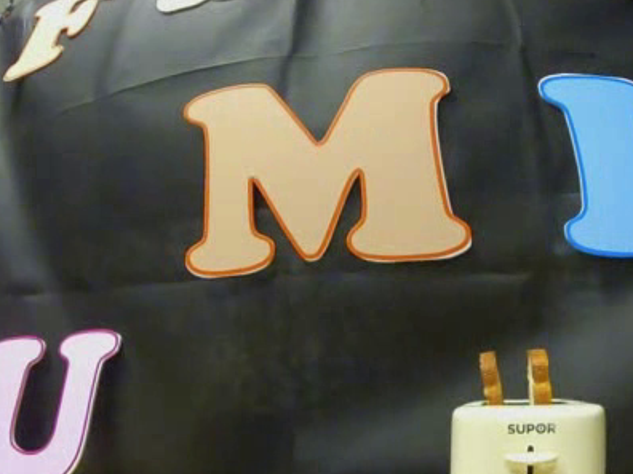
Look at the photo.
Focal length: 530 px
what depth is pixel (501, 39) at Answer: About 74.6cm.
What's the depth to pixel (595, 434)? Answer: About 31.6cm.
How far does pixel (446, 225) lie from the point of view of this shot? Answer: About 66.4cm.
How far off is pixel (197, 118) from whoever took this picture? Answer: About 80.8cm.
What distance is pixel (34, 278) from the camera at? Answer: About 84.2cm.
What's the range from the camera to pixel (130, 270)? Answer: About 77.7cm.
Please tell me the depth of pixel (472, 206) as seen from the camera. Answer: About 66.4cm.
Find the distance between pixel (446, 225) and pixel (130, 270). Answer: About 48.0cm.
